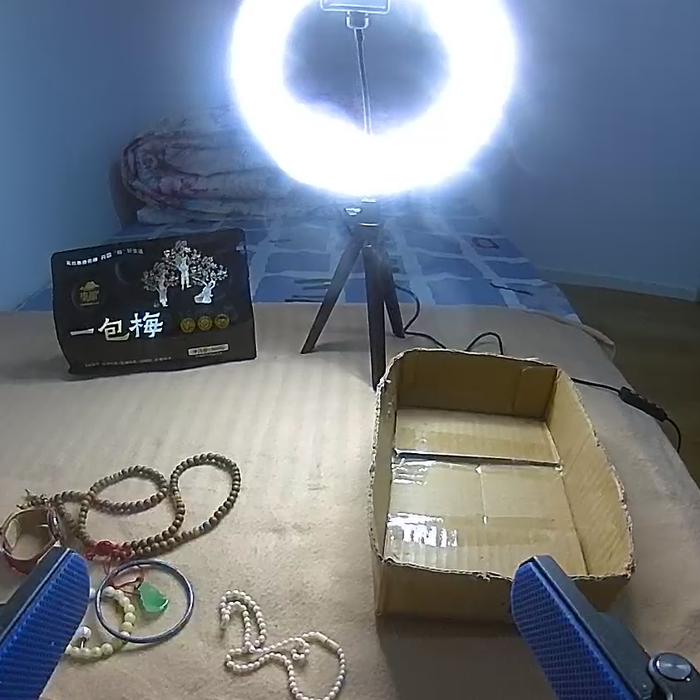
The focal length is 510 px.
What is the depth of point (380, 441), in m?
0.385
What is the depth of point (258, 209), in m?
1.266
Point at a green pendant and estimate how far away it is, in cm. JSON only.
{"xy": [155, 598], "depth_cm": 32.9}
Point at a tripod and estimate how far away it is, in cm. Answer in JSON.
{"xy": [370, 239], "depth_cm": 53.1}
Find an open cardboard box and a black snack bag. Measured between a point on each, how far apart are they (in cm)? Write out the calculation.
Open cardboard box: pixel (490, 490), depth: about 40.3 cm
Black snack bag: pixel (155, 303), depth: about 57.4 cm
Difference across the image: about 37.8 cm
Depth difference = 57.4 - 40.3 = 17.1 cm
Straight-line distance = sqrt(difference across the image^2 + depth difference^2) = sqrt(37.8^2 + 17.1^2) = 41.5 cm
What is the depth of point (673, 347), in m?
1.361
